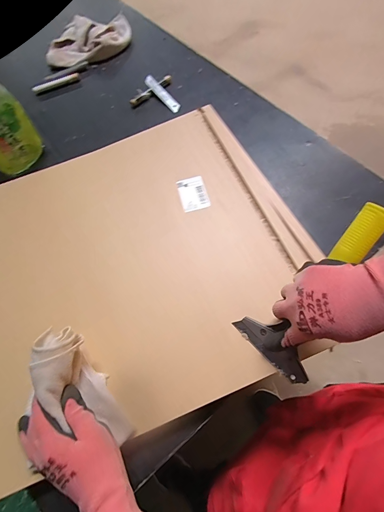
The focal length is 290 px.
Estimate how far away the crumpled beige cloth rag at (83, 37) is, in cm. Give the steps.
Opposite edges: (49, 45), (132, 31)
True size across the line of sight ≈ 19.1 cm
Size in the image = √((132 - 49)² + (45 - 31)²) = 84 px
Distance from the camera = focal length × true size / size in the image = 290 × 19.1 / 84 = 65.9 cm
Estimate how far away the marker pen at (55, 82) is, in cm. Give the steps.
Opposite edges: (32, 91), (79, 76)
True size across the line of sight ≈ 10.7 cm
Size in the image = √((79 - 32)² + (91 - 76)²) = 49 px
Distance from the camera = focal length × true size / size in the image = 290 × 10.7 / 49 = 63.3 cm
